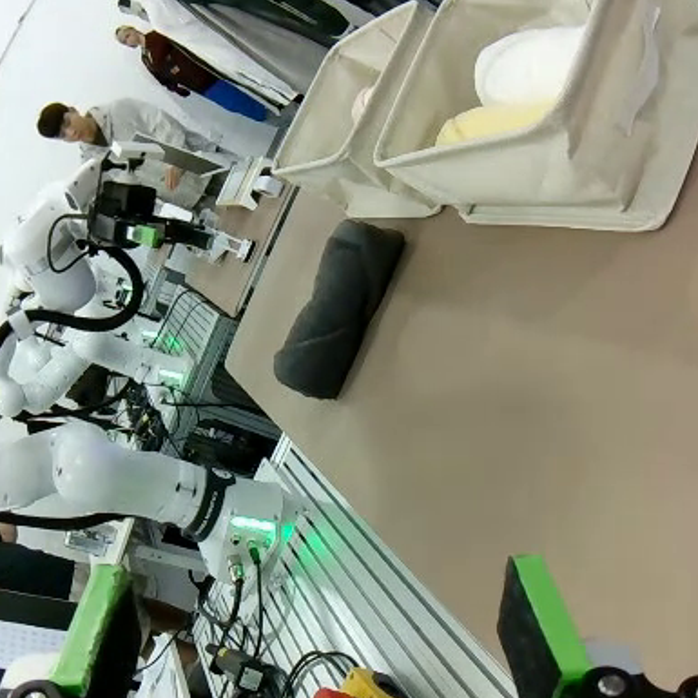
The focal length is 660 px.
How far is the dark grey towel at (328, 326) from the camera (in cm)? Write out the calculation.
Actual span ≈ 20.7 cm
Opposite edges: (299, 392), (374, 227)
Span in pixels = √((374 − 299)² + (392 − 227)²) = 181 px
Depth = focal length × actual span ÷ span in pixels = 660 × 20.7 ÷ 181 = 75.5 cm
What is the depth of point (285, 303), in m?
1.05
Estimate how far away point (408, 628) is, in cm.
74.7
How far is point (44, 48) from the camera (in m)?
4.37
